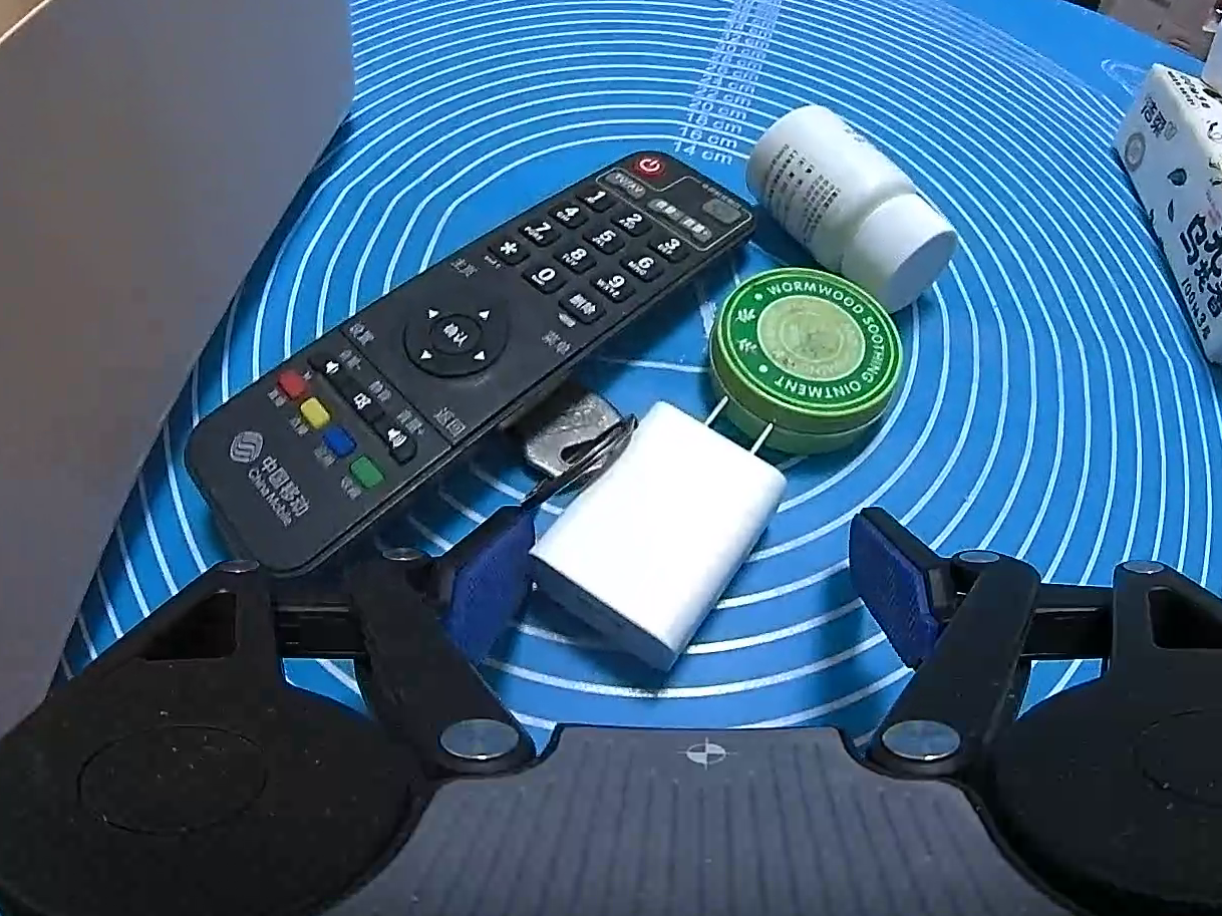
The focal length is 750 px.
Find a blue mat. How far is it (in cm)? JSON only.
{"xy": [1061, 448], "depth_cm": 20.1}
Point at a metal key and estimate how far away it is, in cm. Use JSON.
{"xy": [585, 445], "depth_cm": 17.5}
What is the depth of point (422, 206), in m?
0.228
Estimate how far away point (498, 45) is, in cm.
29.3
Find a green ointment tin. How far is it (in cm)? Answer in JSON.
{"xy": [806, 348], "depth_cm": 18.6}
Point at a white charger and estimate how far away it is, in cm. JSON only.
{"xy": [660, 539], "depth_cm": 14.7}
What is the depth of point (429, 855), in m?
0.043
